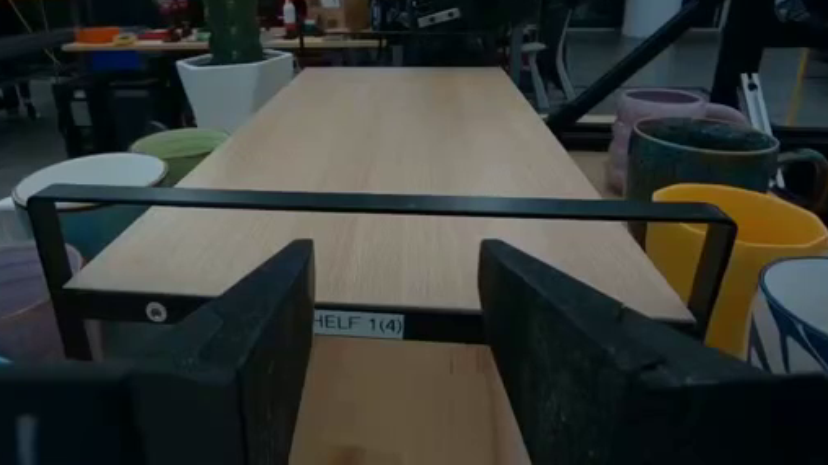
Q: Panning which way, left or right, would carry the blue mug at (131, 163) out of view before it ever reaches the centre?
A: right
Q: If you edit the photo so the blue-and-white mug at (812, 333) and the blue mug at (131, 163) trade places, would the blue-and-white mug at (812, 333) then be on the right or left of the blue mug at (131, 163)?
A: left
Q: Suppose someone stood far beyond both objects, looking straight back toward the camera. Which would be nearer to them, the blue mug at (131, 163) or the blue-and-white mug at (812, 333)?
A: the blue mug
Q: With two side-by-side cameras at this spot, which would have the bigger pixel offset between views: the blue mug at (131, 163) or the blue-and-white mug at (812, 333)?
A: the blue-and-white mug
